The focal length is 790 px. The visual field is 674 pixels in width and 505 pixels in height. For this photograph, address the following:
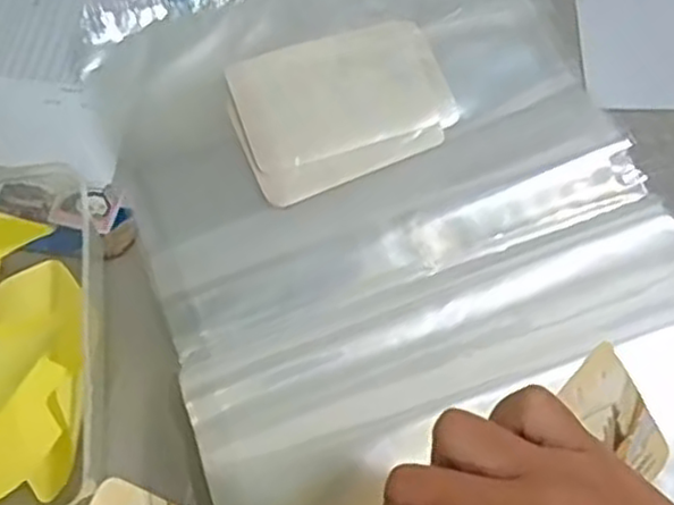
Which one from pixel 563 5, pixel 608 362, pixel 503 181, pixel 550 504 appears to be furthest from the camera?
pixel 563 5

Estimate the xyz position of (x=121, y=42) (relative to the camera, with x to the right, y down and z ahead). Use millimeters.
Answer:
(-149, -146, 556)

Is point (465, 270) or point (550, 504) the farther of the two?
point (465, 270)

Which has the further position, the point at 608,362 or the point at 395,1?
the point at 395,1

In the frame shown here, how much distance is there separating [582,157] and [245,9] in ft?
0.849

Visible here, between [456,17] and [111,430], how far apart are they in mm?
362

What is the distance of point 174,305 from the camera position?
49.2cm

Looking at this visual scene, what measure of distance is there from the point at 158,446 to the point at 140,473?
18 millimetres

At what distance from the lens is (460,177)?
0.525m

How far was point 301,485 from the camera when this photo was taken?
44.0 centimetres

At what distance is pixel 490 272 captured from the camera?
48.7 cm

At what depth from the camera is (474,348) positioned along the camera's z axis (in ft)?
1.519

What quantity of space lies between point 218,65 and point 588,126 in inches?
10.11

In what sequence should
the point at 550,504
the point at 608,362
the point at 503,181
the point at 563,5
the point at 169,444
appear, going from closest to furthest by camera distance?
the point at 550,504
the point at 608,362
the point at 169,444
the point at 503,181
the point at 563,5

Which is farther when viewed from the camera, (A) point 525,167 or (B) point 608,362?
(A) point 525,167

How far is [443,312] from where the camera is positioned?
18.77 inches

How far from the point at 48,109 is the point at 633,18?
1.370 ft

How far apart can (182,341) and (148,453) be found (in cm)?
6.8

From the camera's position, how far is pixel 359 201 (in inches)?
20.16

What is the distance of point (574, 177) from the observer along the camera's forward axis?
52.0cm

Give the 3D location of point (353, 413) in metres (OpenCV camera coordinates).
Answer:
(0.010, 0.093, 0.457)

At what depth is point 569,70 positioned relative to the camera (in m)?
0.553

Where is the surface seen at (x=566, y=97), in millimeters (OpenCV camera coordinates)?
(159, -108, 545)
